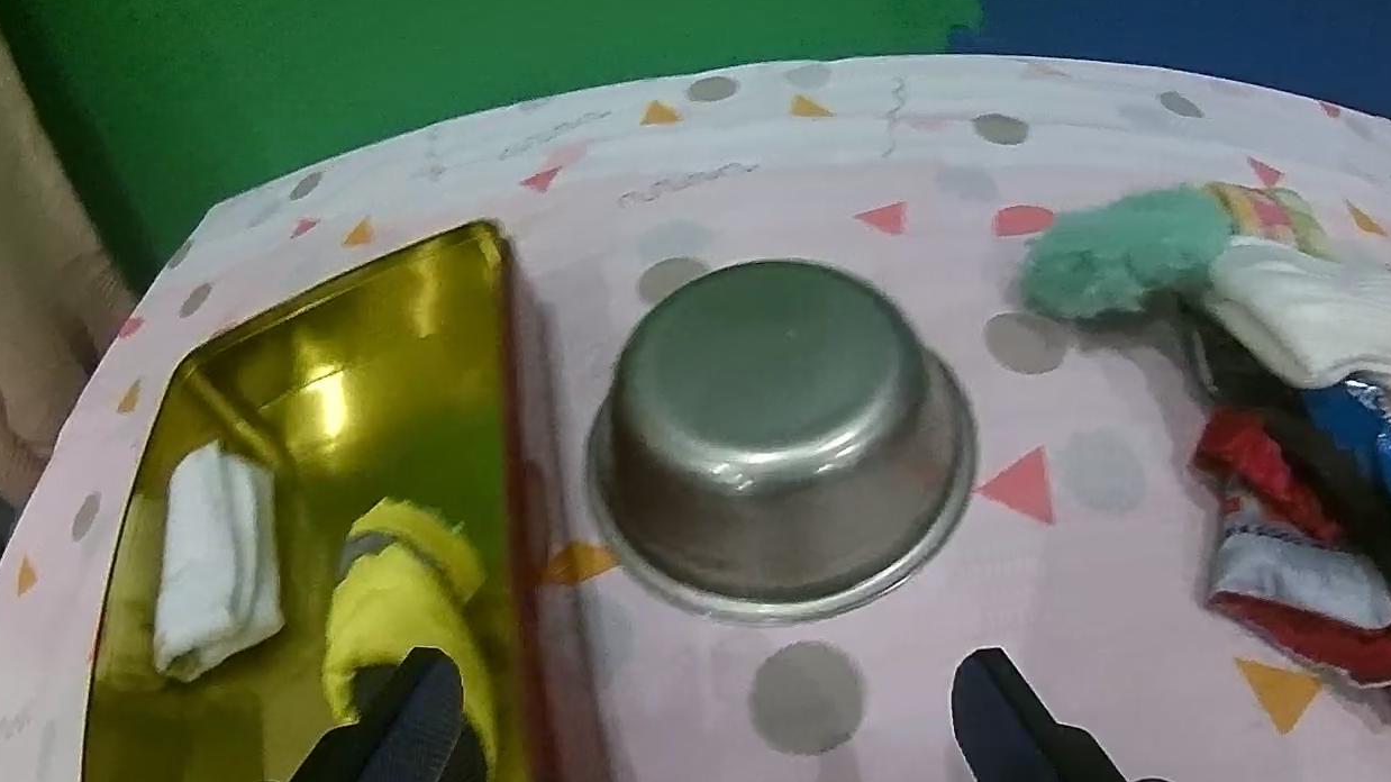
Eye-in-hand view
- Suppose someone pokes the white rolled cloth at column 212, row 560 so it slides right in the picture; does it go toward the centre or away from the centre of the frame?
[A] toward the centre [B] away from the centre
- A
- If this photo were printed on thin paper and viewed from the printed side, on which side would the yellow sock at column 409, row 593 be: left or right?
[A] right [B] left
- B
